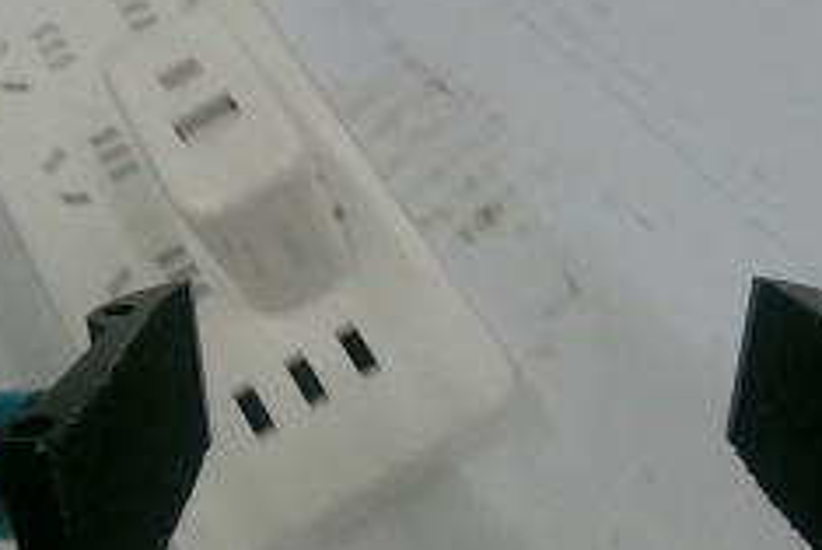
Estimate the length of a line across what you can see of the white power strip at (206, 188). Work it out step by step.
True size: about 8.4 cm
Opposite edges: (44, 272), (337, 121)
Apparent size = sqrt((337 - 44)^2 + (272 - 121)^2) = 330 px
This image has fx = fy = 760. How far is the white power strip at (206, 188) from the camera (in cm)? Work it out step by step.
Distance from the camera = focal length * true size / apparent size = 760 * 8.4 / 330 = 19.3 cm
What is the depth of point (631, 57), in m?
0.242
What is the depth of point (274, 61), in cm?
20.9
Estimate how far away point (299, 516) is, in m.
0.167
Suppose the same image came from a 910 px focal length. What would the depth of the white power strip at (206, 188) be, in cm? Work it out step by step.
Distance from the camera = focal length * true size / apparent size = 910 * 8.4 / 330 = 23.2 cm
